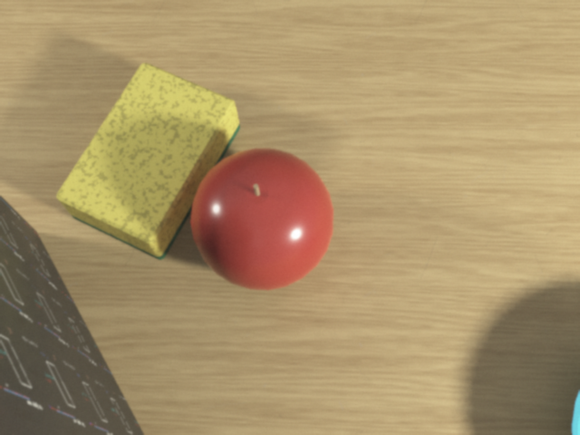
What is the distance between pixel 373,115 and the sponge at 150,159, measured point to point (m)? Roughly is fine.
Answer: 0.15 metres
Depth estimate for the sponge at 150,159, please. Measure in m. Roughly is fine.
Answer: 0.48 metres
Could you work out the distance between pixel 141,227 and pixel 192,247 (m)? Roughly is fine.
Answer: 0.04 metres
i need the depth for pixel 141,227
Measure in m. Roughly is fine.
Answer: 0.46 metres
Determine whether pixel 373,115 is positioned at a distance of less than 0.7 metres from the camera.
Answer: yes
What's the depth of pixel 169,104 in this frame (m)? Roughly is fine.
Answer: 0.49 metres
